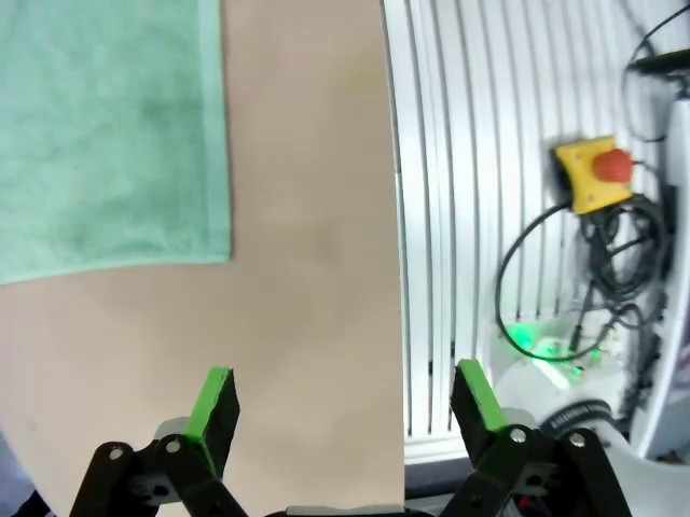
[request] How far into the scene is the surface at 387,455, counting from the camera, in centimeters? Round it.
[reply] Roughly 38 cm from the viewpoint.
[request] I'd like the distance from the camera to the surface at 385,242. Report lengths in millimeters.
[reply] Looks like 311 mm.
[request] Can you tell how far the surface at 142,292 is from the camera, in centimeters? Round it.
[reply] 32 cm.
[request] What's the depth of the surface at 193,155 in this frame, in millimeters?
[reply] 290 mm or so.
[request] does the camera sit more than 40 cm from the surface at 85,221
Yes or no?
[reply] No
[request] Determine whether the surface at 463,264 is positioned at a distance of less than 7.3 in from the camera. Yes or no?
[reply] No
